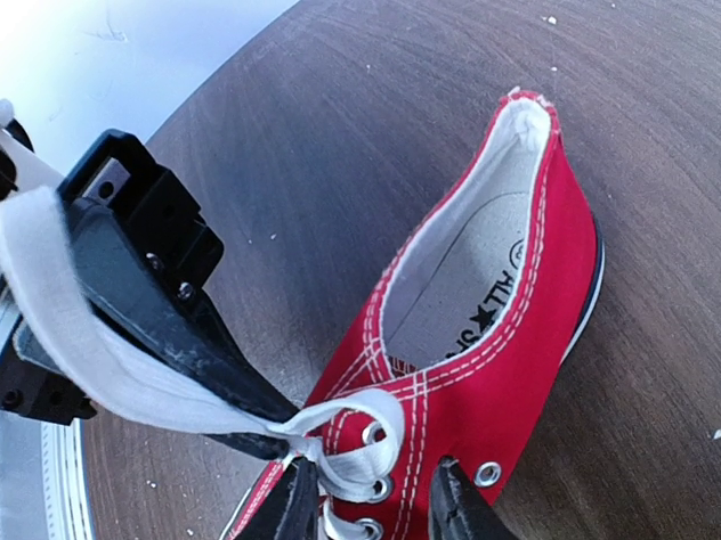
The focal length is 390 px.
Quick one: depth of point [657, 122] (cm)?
Point [657, 122] sits about 14.1 cm away.
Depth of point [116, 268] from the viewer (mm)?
87 mm.
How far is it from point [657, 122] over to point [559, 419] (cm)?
I get 14.8 cm.
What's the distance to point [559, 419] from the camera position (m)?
Roughly 0.122 m.
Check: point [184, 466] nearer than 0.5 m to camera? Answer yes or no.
Yes.
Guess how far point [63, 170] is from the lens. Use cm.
About 51.1 cm.
